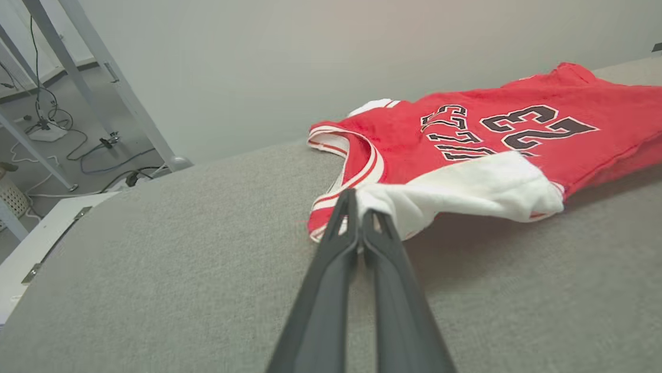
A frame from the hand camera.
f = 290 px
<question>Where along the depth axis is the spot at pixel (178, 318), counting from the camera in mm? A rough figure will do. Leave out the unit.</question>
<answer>225</answer>
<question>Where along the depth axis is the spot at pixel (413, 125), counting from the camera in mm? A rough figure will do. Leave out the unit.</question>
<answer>340</answer>
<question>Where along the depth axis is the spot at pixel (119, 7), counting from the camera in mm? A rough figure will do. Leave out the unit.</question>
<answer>448</answer>
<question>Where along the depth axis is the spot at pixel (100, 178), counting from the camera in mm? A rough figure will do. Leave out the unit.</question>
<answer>1143</answer>
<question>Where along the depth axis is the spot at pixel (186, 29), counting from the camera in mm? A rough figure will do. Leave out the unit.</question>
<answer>482</answer>
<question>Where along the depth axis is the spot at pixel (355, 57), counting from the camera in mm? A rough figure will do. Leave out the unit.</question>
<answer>542</answer>
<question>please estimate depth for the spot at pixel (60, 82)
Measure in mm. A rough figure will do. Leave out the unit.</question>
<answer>2373</answer>
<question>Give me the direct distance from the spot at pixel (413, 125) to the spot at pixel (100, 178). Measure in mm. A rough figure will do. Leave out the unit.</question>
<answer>1277</answer>
